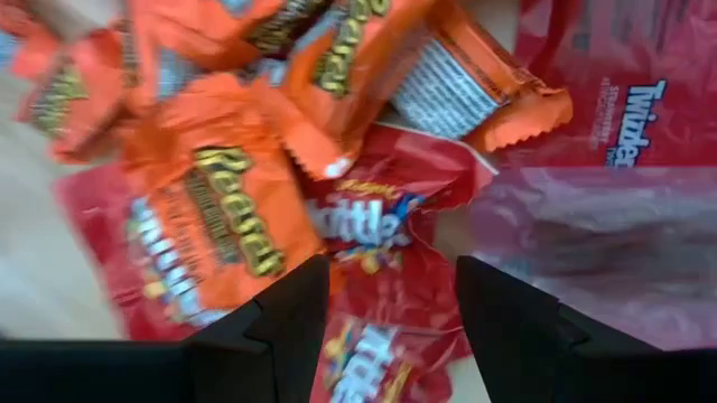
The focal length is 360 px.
(1) how do i move the hand so it points straight at the orange candy wrapper at (x=207, y=166), left/right and up/down
Solution: Shift it 59 millimetres left and 27 millimetres up.
(2) How far is the orange candy wrapper at (x=207, y=166) in front of your fingers, counting only the direction they point?
Solution: 15 millimetres from the fingertips.
